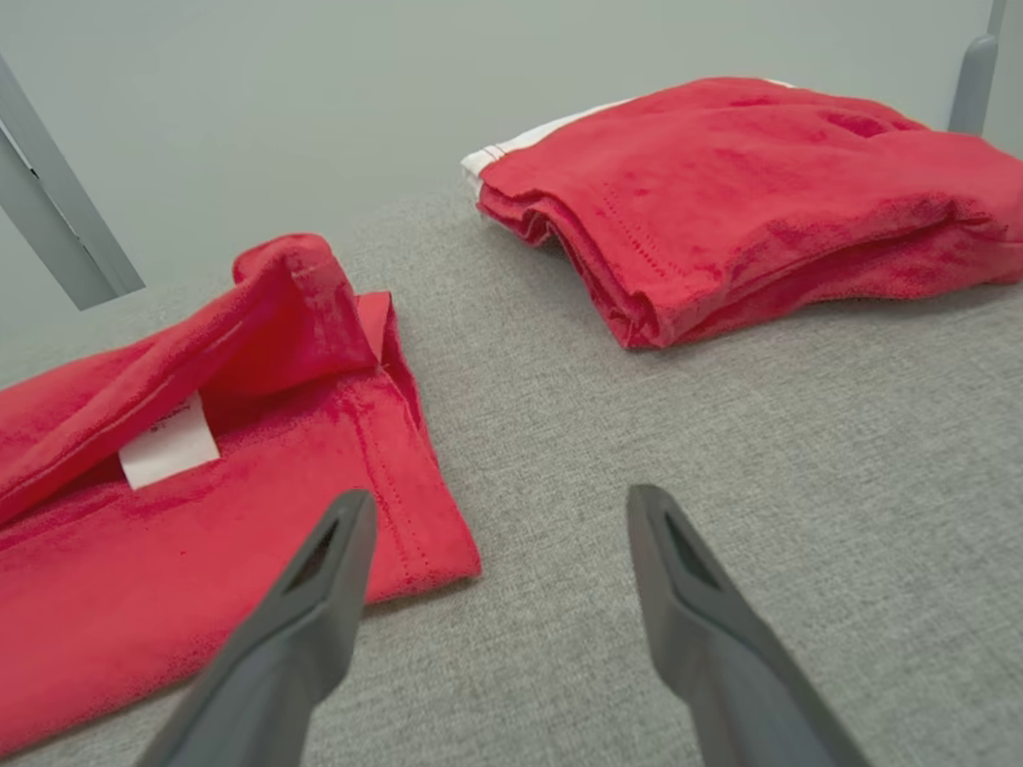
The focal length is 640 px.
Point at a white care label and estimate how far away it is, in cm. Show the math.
Location: (175, 446)
Edges: (121, 457), (207, 424)
Span in the image = sqrt((207 - 121)^2 + (457 - 424)^2) = 92 px
Real span: about 2.7 cm
Distance = focal length * real span / span in the image = 640 * 2.7 / 92 = 18.8 cm
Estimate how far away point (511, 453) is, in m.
0.185
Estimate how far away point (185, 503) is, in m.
0.185
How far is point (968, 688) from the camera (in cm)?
12.1
